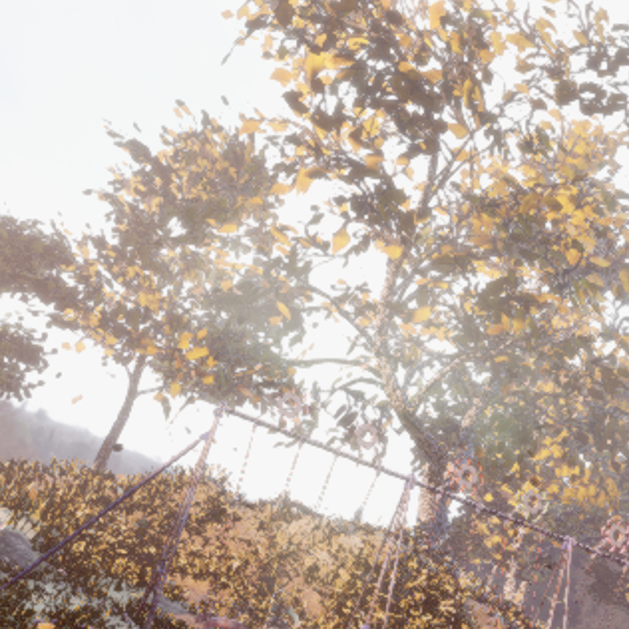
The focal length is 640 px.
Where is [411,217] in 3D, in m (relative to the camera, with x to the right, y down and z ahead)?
(4.17, -3.90, 28.32)

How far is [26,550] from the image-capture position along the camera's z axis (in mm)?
18225

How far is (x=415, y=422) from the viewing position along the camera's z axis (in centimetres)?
3080

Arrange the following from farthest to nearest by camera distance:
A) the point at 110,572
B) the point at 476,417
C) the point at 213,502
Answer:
1. the point at 476,417
2. the point at 213,502
3. the point at 110,572

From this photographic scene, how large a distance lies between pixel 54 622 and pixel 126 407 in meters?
40.9

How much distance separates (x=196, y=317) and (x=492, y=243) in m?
32.9

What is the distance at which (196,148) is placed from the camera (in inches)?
2132

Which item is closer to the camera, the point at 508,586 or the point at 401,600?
the point at 401,600

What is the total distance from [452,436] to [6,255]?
118ft

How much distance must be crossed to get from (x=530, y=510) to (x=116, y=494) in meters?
21.0

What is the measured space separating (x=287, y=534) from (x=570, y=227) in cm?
1857

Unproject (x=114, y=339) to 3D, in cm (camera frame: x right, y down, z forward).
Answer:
(-1518, 223, 4887)

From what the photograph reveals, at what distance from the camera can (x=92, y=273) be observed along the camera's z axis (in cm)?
4768

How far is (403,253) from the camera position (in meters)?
32.1

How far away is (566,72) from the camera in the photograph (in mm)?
22710

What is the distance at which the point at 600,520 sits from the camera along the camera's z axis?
5864 centimetres

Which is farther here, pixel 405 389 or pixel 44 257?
pixel 44 257

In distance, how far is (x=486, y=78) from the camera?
25.5 m

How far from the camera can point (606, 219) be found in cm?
3791

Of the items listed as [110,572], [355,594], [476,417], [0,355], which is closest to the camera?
[110,572]

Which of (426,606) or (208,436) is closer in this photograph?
(208,436)

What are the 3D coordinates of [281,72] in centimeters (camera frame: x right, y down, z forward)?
(-126, -915, 2675)

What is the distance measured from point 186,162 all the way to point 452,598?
38460mm
